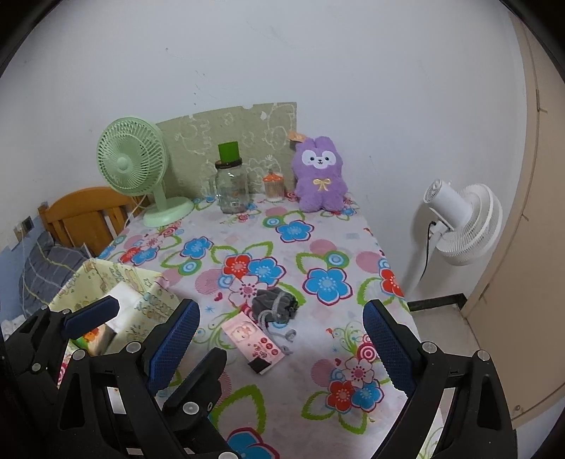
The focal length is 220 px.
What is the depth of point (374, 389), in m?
0.194
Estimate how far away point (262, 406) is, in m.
0.193
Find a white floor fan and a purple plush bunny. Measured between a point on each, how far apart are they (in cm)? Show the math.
White floor fan: at (468, 227), depth ~ 46.7 cm
Purple plush bunny: at (316, 161), depth ~ 53.3 cm
Gap in the image plane ~ 49.0 cm
Depth gap = 53.3 - 46.7 = 6.6 cm
Distance = sqrt(gap in the image plane**2 + depth gap**2) = sqrt(49.0**2 + 6.6**2) = 49.4 cm
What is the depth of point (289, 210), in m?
0.568
